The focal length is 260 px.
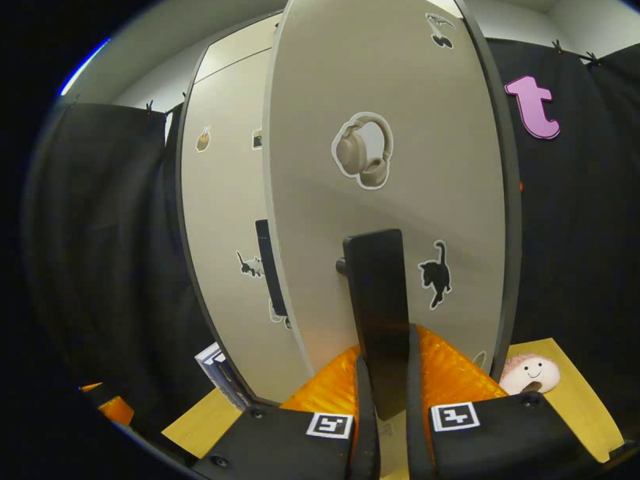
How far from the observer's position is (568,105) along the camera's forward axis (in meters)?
0.13

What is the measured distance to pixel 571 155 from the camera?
144 mm

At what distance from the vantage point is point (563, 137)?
14.4 centimetres

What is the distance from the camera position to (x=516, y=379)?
0.12 metres

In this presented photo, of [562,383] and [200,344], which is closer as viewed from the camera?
[562,383]

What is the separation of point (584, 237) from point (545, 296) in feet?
0.29

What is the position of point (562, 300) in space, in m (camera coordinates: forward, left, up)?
(0.169, -0.255, -0.081)

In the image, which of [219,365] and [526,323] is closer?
[219,365]

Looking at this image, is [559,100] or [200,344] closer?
[559,100]

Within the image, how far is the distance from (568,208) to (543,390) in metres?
0.20

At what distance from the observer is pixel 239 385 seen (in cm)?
14.7

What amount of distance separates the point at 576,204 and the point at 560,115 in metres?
0.12

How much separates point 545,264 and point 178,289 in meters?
0.48

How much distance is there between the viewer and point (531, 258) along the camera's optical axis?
0.18 meters

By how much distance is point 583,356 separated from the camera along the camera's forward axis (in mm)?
152

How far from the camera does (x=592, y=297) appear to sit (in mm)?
148

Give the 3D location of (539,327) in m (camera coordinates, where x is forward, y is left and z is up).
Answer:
(0.184, -0.235, -0.118)
